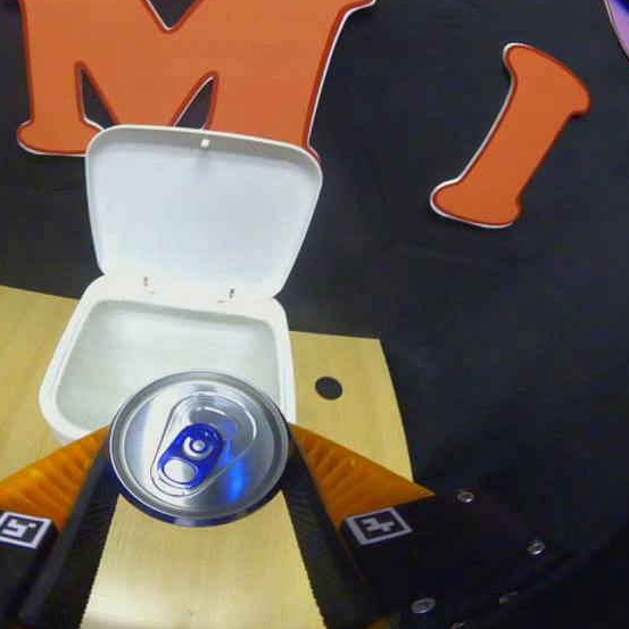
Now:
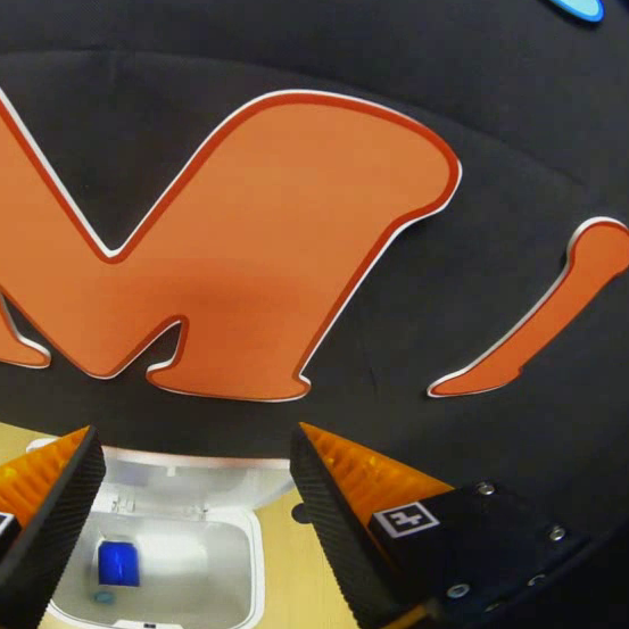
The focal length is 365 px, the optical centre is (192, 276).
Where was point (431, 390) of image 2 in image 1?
[433, 199]
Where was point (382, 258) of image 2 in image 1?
[345, 40]
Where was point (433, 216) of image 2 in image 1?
[370, 10]
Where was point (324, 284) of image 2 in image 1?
[308, 52]
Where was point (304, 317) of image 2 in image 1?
[300, 81]
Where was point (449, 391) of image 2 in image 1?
[453, 210]
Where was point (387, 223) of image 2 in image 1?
[338, 9]
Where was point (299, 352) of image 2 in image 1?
[302, 117]
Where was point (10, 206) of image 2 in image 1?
[108, 7]
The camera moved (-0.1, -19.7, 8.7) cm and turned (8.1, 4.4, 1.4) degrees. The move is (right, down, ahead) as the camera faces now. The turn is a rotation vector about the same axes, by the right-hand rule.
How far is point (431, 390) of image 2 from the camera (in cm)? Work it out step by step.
In image 1: (433, 199)
Lens distortion: too large to triangulate
Depth ≈ 31.9 cm
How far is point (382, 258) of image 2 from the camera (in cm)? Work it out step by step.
In image 1: (345, 40)
Lens distortion: too large to triangulate
Depth ≈ 19.9 cm
